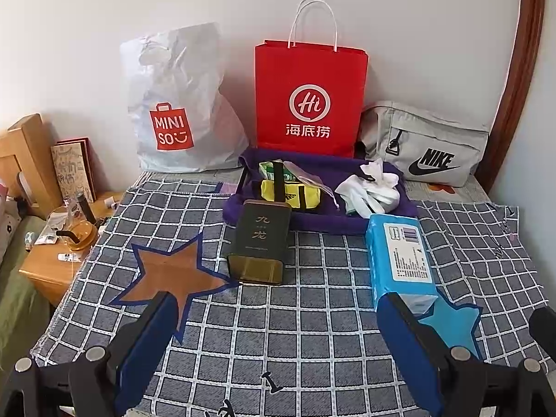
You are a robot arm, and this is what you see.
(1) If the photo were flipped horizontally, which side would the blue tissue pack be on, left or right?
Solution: Left
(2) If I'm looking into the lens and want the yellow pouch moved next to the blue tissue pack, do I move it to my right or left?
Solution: Left
